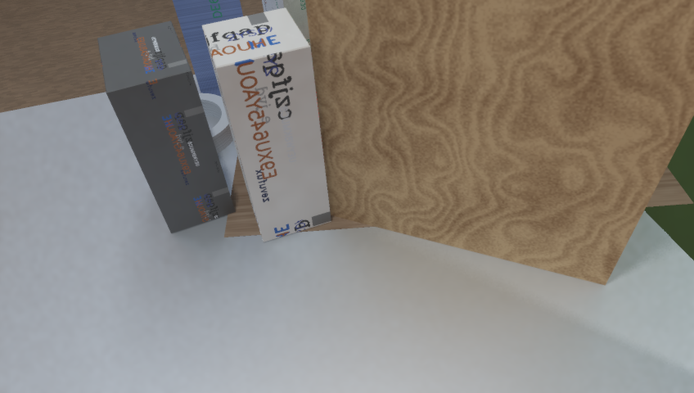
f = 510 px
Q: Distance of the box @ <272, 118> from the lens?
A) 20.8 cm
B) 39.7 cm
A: B
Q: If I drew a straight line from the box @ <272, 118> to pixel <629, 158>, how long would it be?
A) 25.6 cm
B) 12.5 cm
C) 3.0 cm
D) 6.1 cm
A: A
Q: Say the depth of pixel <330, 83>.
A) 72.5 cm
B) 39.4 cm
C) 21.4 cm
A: B
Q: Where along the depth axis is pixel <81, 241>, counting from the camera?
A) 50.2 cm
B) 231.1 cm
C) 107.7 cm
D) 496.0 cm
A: A
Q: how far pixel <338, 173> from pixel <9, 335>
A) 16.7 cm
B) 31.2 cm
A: B
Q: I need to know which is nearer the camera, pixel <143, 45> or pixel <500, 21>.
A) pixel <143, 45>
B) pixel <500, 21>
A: B
